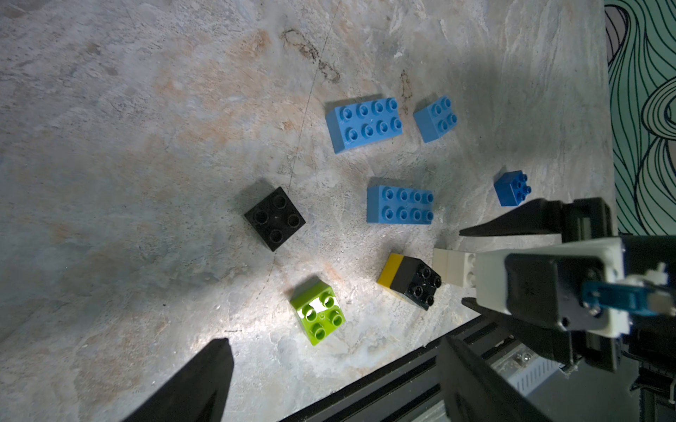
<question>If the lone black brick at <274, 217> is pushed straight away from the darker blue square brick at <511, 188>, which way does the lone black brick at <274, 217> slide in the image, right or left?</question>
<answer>left</answer>
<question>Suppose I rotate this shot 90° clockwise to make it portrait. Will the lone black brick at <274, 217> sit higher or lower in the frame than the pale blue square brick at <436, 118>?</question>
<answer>higher</answer>
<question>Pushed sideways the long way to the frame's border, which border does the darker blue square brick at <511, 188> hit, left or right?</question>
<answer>left</answer>
